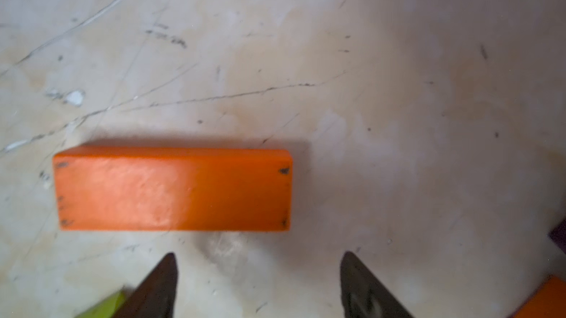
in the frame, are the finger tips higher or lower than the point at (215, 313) higher
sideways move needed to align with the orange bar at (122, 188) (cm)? left 5.0 cm
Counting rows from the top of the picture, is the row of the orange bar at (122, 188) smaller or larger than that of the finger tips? smaller
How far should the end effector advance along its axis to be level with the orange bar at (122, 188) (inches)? roughly 0.4 in
